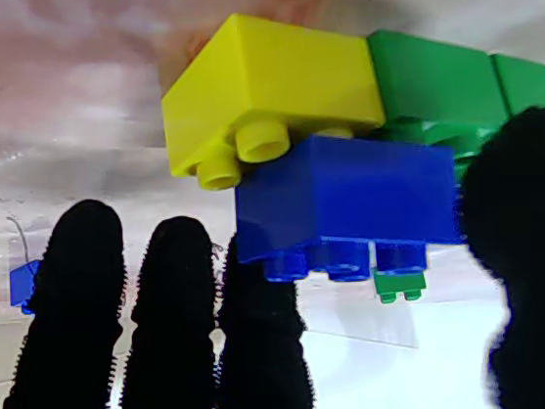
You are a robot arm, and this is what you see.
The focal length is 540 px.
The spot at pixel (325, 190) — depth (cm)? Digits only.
10.2
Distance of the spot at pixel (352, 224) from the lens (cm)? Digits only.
10.4
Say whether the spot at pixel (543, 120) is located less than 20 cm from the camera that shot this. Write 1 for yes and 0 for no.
1
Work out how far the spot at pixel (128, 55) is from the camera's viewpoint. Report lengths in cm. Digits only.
10.6
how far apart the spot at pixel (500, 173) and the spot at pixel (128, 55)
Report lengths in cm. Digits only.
6.8
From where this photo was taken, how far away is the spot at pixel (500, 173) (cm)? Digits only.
8.1
